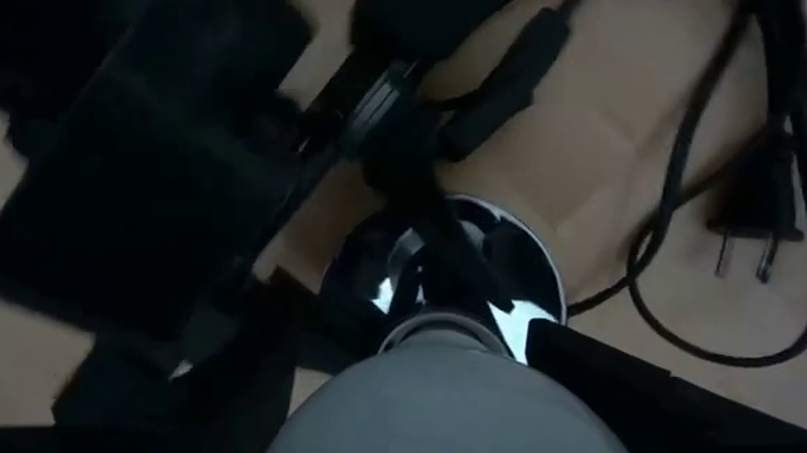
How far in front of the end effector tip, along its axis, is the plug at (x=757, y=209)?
About 7.3 centimeters, forward only.
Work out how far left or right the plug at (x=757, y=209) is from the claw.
From here, 14.2 centimeters to the right.
